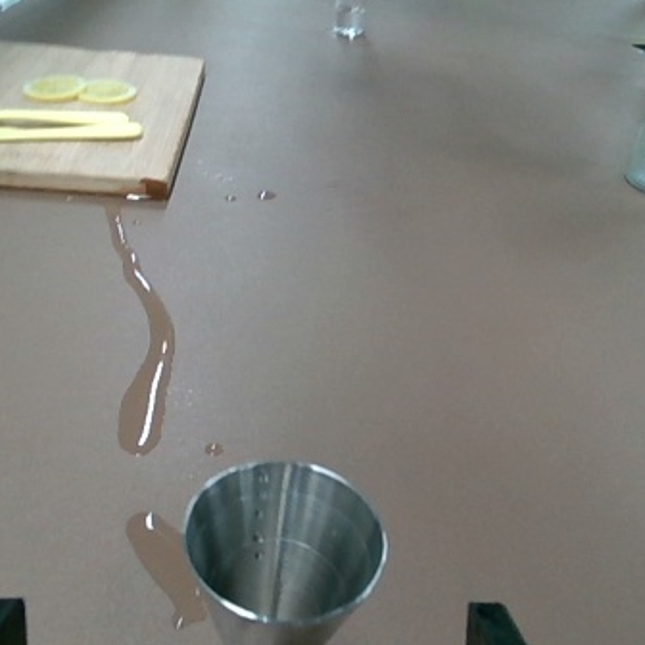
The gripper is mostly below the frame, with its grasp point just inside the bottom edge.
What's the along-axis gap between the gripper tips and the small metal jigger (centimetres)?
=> around 3.0 centimeters
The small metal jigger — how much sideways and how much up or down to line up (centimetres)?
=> right by 0.8 centimeters / up by 0.4 centimeters
